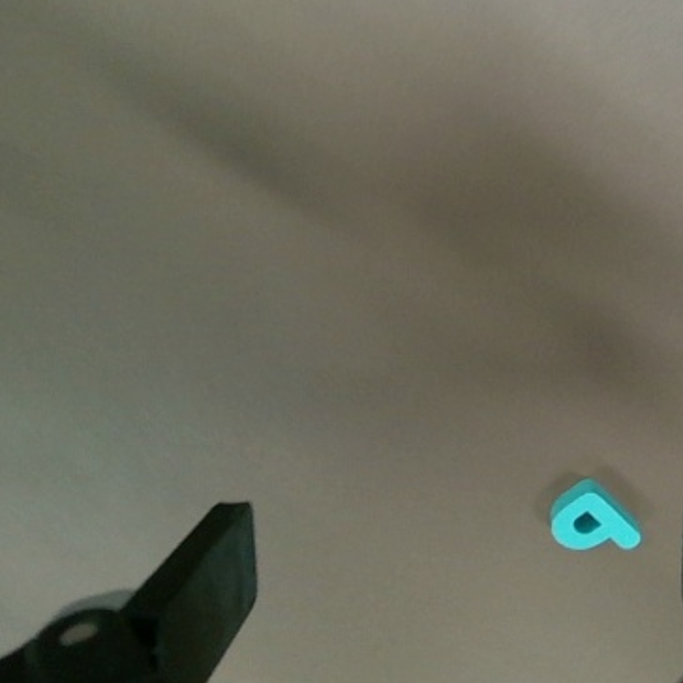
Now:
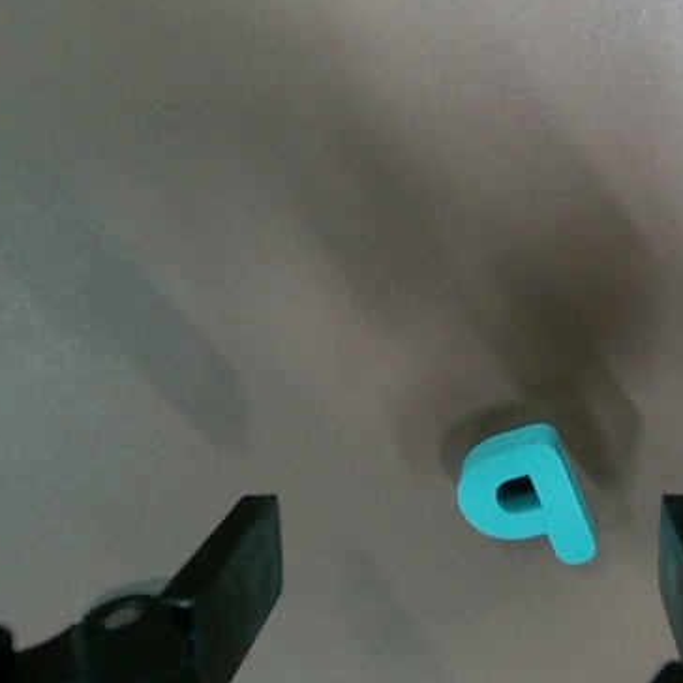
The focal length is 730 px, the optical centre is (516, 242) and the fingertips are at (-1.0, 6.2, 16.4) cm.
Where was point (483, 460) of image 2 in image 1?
[561, 510]
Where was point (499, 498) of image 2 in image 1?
[576, 527]
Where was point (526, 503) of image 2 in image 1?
[592, 526]
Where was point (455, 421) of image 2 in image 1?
[537, 493]
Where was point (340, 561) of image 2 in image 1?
[476, 579]
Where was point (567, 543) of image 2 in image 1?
[623, 538]
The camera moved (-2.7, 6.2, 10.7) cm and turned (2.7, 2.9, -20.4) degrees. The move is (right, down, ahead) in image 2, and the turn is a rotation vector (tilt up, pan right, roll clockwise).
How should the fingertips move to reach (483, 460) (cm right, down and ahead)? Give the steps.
In image 1: (561, 510)
Lens distortion: small
With the camera's turn undone = (561, 510) rotated by (-2.7, -2.9, 20.4) degrees = (421, 542)
Disparity in y = 542 - 460 = 82 px
Pixels from centre = 542 - 242 = 300 px
Depth = (focal length * move down - pixels from centre * move ahead) / disparity = (730 * 6.2 - 300 * 10.7) / 82 = (4526 - 3210) / 82 = 1316 / 82 = 16.0 cm
Right of the camera = (x - centre x) * depth / focal length = (483 - 516) * 16.0 / 730 = -0.7 cm
Down from the camera = (y - centre y) * depth / focal length = (460 - 242) * 16.0 / 730 = 4.8 cm
From the fingertips = (right, down, depth) - fingertips = (-0.7, 4.8, 16.0) - (-1.0, 6.2, 16.4) = (0.3, -1.4, -0.4) cm
Between the fingers? maybe
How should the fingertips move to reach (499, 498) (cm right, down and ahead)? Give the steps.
In image 1: (576, 527)
Lens distortion: small
With the camera's turn undone = (576, 527) rotated by (-2.7, -2.9, 20.4) degrees = (429, 564)
Disparity in x = 429 - 499 = -70 px
Pixels from centre = 429 - 516 = -87 px
Depth = (focal length * move right - pixels from centre * move ahead) / disparity = (730 * (-2.7) - (-87) * 10.7) / (-70) = (-1971 - (-930.9)) / (-70) = -1040.1 / (-70) = 14.9 cm
Right of the camera = (x - centre x) * depth / focal length = (499 - 516) * 14.9 / 730 = -0.3 cm
Down from the camera = (y - centre y) * depth / focal length = (498 - 242) * 14.9 / 730 = 5.2 cm
From the fingertips = (right, down, depth) - fingertips = (-0.3, 5.2, 14.9) - (-1.0, 6.2, 16.4) = (0.7, -1.0, -1.5) cm
Between the fingers? maybe
